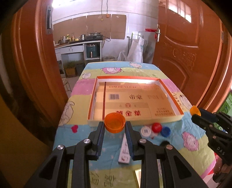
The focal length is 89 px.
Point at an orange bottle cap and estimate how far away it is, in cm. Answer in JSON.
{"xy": [115, 122], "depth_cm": 12.0}
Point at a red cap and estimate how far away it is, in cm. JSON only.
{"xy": [156, 127], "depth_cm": 22.0}
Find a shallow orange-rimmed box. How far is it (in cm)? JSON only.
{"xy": [171, 95], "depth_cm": 30.3}
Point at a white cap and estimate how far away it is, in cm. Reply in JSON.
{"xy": [145, 131], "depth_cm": 21.2}
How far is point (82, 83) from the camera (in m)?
0.380
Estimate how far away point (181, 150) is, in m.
0.168
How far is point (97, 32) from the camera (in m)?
1.528
